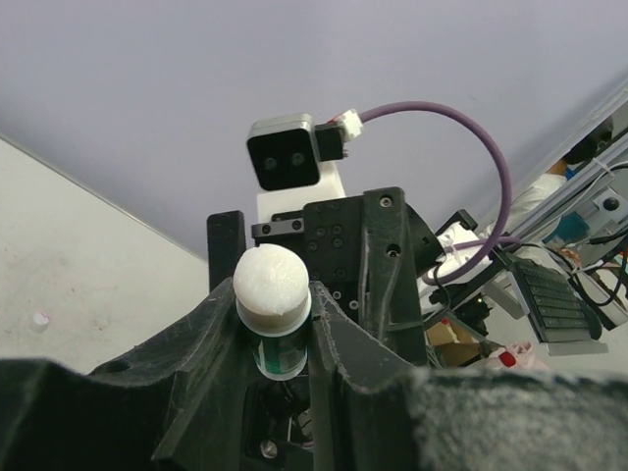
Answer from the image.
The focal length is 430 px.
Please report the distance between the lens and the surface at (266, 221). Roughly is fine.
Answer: 275mm
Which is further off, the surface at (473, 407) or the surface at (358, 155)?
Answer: the surface at (358, 155)
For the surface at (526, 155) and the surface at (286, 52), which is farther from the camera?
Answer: the surface at (526, 155)
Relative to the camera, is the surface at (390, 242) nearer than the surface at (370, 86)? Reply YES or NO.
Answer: YES
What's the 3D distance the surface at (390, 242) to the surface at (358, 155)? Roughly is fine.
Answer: 623mm
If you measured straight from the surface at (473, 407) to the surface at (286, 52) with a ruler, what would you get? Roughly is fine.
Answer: 761mm
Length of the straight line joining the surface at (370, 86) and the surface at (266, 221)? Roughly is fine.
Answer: 563mm
